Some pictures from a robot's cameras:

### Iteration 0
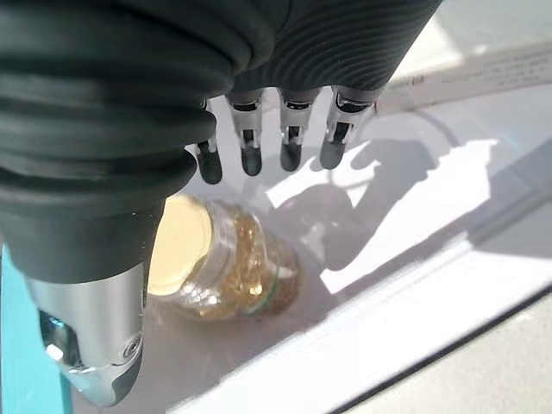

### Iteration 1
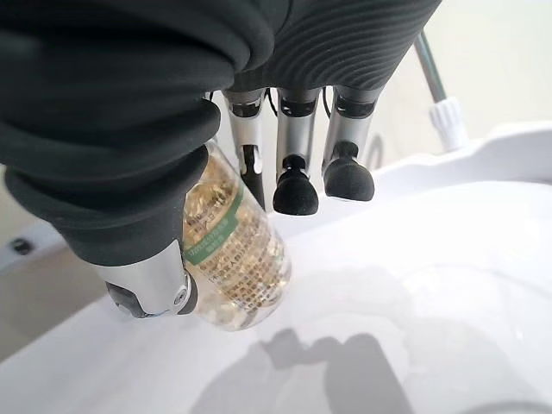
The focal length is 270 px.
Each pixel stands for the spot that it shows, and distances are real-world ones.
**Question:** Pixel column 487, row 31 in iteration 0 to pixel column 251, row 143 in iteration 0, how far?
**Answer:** I'd say 16.5 cm.

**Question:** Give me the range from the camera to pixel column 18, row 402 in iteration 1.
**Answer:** I'd say 25.3 cm.

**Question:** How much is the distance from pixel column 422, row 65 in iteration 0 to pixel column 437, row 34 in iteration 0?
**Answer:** They're about 2.2 cm apart.

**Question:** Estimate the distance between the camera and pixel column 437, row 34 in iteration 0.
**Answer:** Its depth is about 17.8 cm.

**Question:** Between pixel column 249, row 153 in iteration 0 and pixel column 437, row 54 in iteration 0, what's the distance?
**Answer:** I get 14.1 cm.

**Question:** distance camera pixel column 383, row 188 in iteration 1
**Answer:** Pixel column 383, row 188 in iteration 1 sits about 38.4 cm away.

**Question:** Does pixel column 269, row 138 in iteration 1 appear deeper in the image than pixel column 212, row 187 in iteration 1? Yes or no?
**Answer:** Yes

